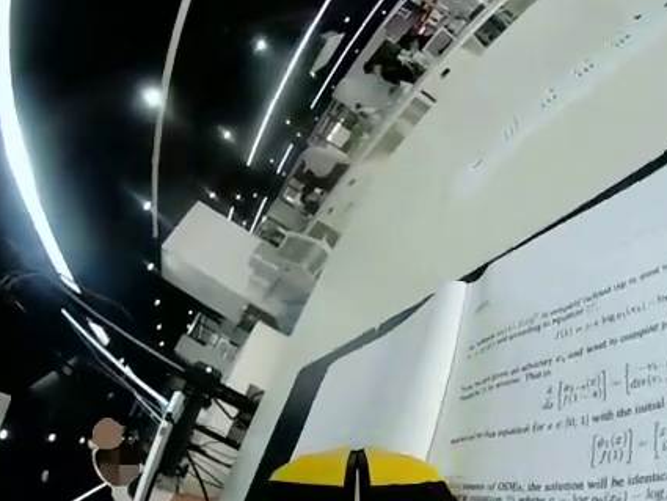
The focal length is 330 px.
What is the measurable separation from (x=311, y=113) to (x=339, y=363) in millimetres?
5329

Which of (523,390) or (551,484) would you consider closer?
(551,484)

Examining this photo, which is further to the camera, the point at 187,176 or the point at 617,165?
the point at 187,176

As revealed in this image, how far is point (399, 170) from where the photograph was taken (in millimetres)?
615

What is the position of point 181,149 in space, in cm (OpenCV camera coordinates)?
(-190.9, -133.3, 376.9)

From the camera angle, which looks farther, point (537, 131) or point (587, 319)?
point (537, 131)

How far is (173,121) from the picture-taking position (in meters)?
3.332

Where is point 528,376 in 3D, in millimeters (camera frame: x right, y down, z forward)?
(59, 36, 82)

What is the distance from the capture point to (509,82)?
0.315 meters

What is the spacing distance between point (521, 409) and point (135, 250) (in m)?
4.815

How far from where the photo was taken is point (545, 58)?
0.250 meters

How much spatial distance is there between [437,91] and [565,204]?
2.131 m

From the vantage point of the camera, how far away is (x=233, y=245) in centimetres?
453.1

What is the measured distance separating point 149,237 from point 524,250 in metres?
4.835

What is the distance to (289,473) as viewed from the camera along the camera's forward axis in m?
0.075

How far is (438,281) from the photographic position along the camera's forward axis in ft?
0.669

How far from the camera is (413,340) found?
17.4 centimetres

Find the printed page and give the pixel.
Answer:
[652,379]
